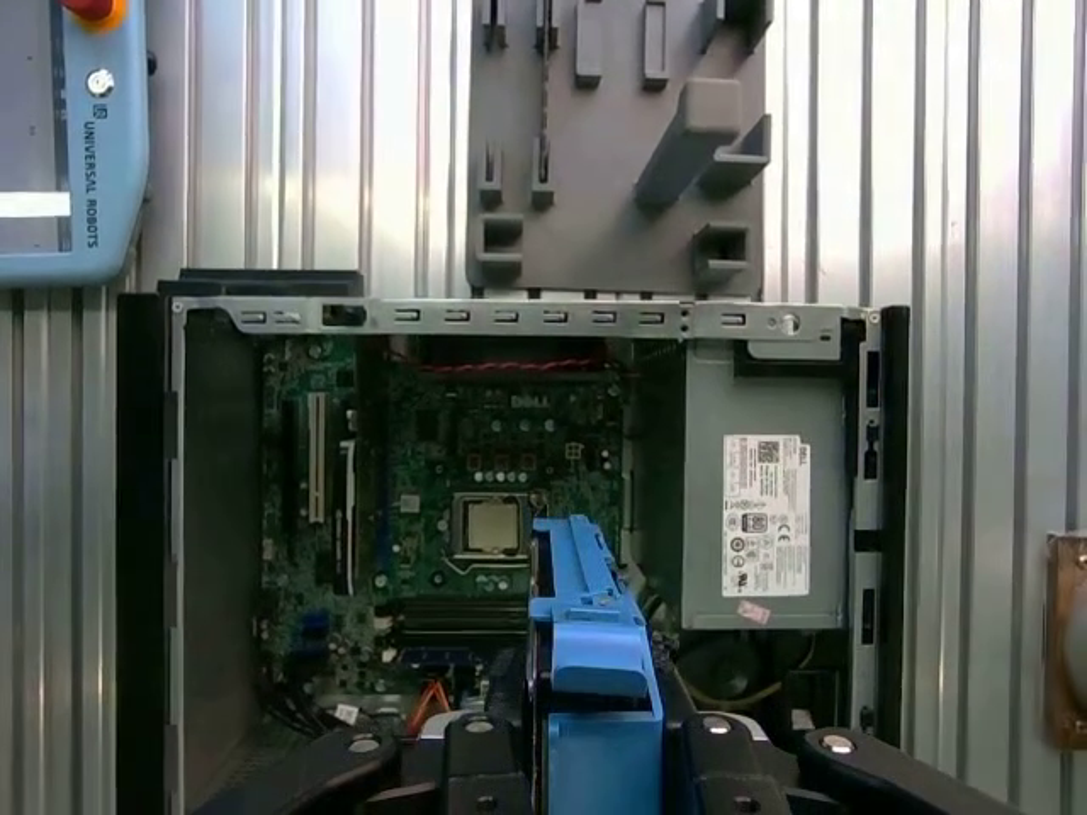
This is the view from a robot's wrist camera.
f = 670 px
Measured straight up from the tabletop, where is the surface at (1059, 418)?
0.0 centimeters
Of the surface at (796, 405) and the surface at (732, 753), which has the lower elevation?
The surface at (796, 405)
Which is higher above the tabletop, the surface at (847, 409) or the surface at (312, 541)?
The surface at (847, 409)
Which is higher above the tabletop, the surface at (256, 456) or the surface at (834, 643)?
The surface at (834, 643)
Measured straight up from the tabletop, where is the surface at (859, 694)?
16.6 centimeters
